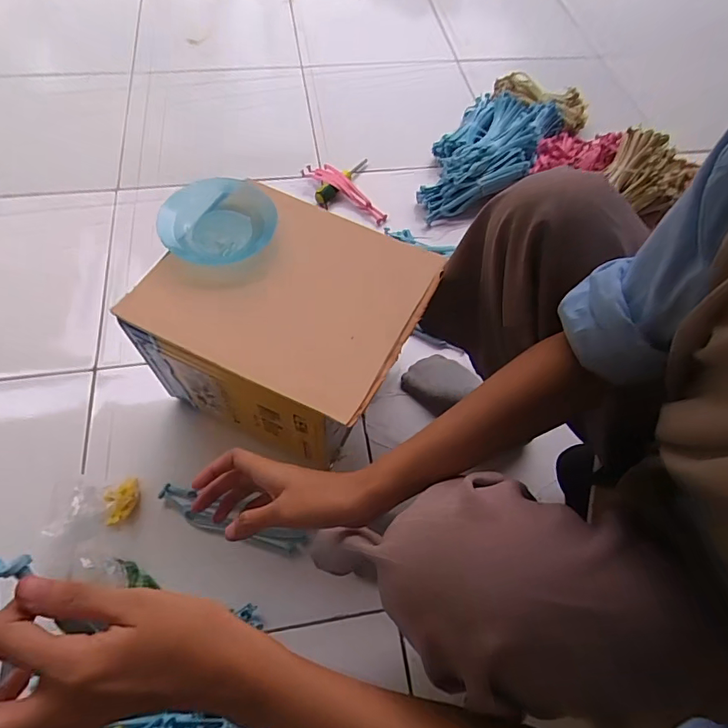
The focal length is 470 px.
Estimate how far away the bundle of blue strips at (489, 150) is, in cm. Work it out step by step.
Opposite edges: (542, 103), (427, 224)
True size ≈ 34.1 cm
Apparent size = √((542 - 427)² + (224 - 103)²) = 167 px
Distance = focal length × true size / apparent size = 470 × 34.1 / 167 = 96.0 cm
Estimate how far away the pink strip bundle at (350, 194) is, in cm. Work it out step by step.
Opposite edges: (307, 165), (387, 218)
True size ≈ 19.0 cm
Apparent size = √((387 - 307)² + (218 - 165)²) = 96 px
Distance = focal length × true size / apparent size = 470 × 19.0 / 96 = 93.0 cm
